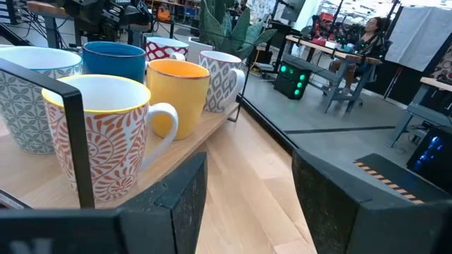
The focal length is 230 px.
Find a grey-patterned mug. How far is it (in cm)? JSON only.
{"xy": [222, 63], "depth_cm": 39.9}
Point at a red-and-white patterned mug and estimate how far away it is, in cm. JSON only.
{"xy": [164, 48], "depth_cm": 42.0}
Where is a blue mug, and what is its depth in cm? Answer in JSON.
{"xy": [111, 58], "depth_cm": 31.0}
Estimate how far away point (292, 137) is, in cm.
222.3
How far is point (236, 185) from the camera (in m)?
0.347
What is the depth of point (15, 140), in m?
0.255
